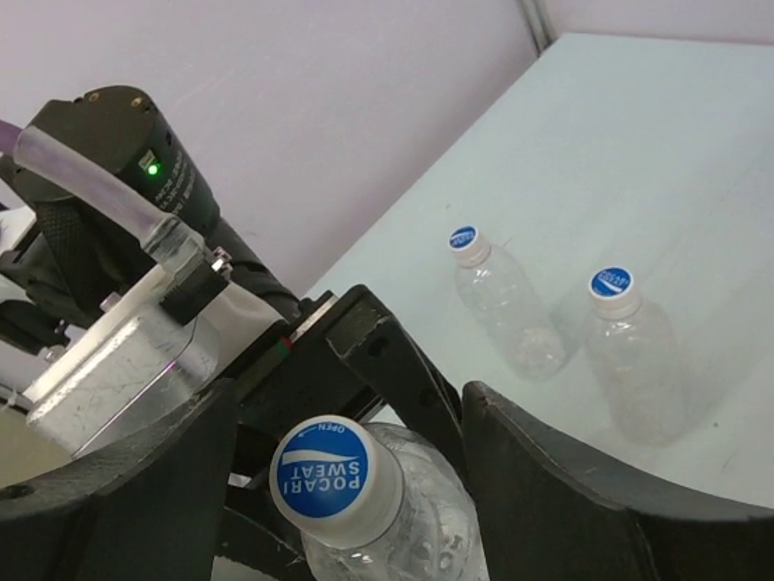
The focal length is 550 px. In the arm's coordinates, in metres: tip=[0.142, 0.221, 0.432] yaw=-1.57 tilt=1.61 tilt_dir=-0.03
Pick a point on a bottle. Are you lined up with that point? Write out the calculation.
Bottle: at (381, 507)
Going straight down, the gripper lands at: (425, 460)
Error right in the picture ≈ 0.000 m
Error up in the picture ≈ -0.027 m
Picture right, in the arm's axes = (cos(yaw), sin(yaw)) = (cos(-1.57), sin(-1.57)) = (0.001, -1.000)
Picture up, in the arm's axes = (-sin(yaw), cos(yaw)) = (1.000, 0.001)
Move = error right * picture right + error up * picture up = 0.000 * (0.001, -1.000) + (-0.027) * (1.000, 0.001) = (-0.027, 0.000) m
Goal = tip + move = (0.142, 0.221) + (-0.027, 0.000) = (0.115, 0.221) m
Distance to move = sqrt((-0.027)^2 + 0.000^2) = 0.027 m
Lined up (within 0.02 m)? 0.027 >= 0.02, so no
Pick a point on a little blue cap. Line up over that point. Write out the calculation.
Little blue cap: at (468, 244)
Going straight down, the gripper lands at: (425, 460)
Error right in the picture ≈ -0.008 m, after correcting for the viewing angle (in raw pixels, the point is right of the landing spot)
Error up in the picture ≈ 0.271 m
Picture right, in the arm's axes = (cos(yaw), sin(yaw)) = (cos(-1.57), sin(-1.57)) = (0.001, -1.000)
Picture up, in the arm's axes = (-sin(yaw), cos(yaw)) = (1.000, 0.001)
Move = error right * picture right + error up * picture up = -0.008 * (0.001, -1.000) + 0.271 * (1.000, 0.001) = (0.271, 0.008) m
Goal = tip + move = (0.142, 0.221) + (0.271, 0.008) = (0.413, 0.229) m
Distance to move = sqrt(0.271^2 + 0.008^2) = 0.271 m
Lined up before moving (within 0.02 m)? 0.271 >= 0.02, so no
